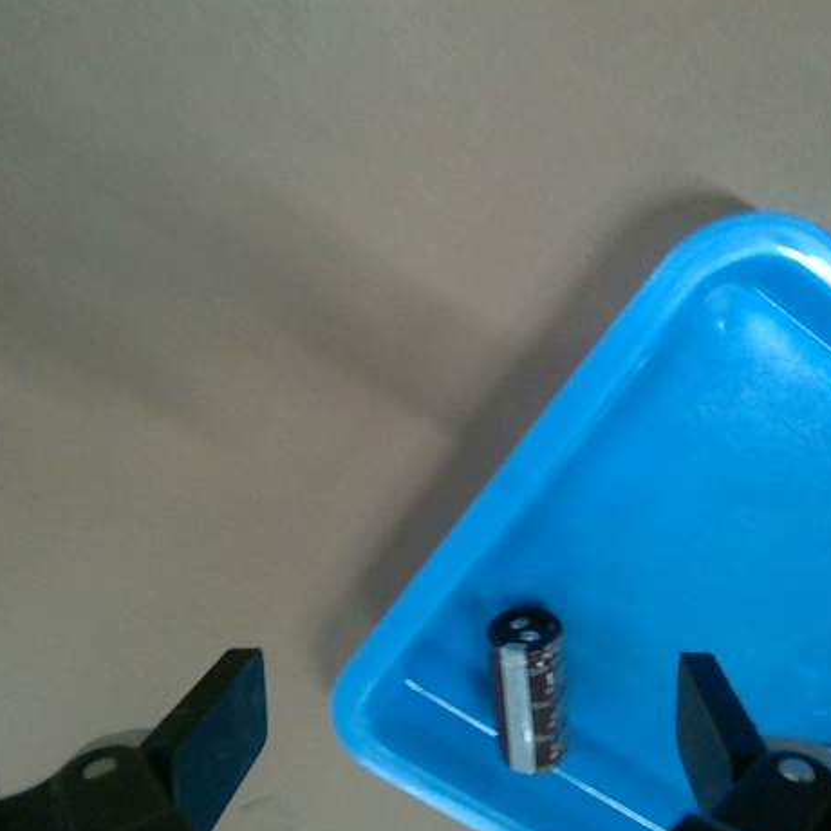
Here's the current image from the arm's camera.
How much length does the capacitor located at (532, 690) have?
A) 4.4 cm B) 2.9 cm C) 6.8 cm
C)

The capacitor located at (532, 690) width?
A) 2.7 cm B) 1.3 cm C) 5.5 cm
A)

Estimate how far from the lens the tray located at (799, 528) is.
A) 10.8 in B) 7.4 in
A)

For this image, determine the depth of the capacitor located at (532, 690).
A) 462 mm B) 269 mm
B)

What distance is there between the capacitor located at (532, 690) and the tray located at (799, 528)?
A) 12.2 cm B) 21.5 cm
A)

